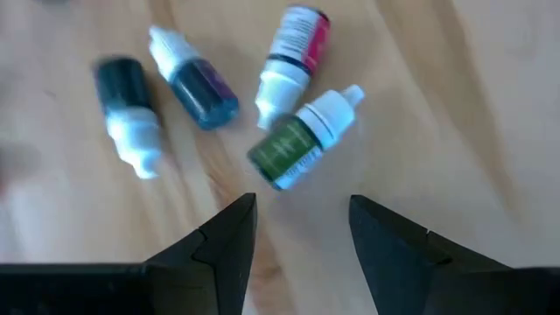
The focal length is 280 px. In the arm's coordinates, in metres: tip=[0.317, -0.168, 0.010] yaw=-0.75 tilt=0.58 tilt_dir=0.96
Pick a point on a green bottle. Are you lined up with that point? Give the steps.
Green bottle: pixel (301, 136)
Where the gripper would land: (307, 209)
Gap right in the picture: about -0.001 m
Gap up in the picture: about 0.025 m
Picture right, in the arm's axes = (cos(yaw), sin(yaw)) = (cos(-0.75), sin(-0.75)) = (0.732, -0.682)
Picture up, in the arm's axes = (-sin(yaw), cos(yaw)) = (0.682, 0.732)
Move = gap right * picture right + gap up * picture up = -0.001 * (0.732, -0.682) + 0.025 * (0.682, 0.732) = (0.016, 0.019) m
Goal = tip + move = (0.317, -0.168) + (0.016, 0.019) = (0.333, -0.149) m
Distance to move = sqrt(0.016^2 + 0.019^2) = 0.025 m
Lined up (within 0.02 m)? 0.025 >= 0.02, so no
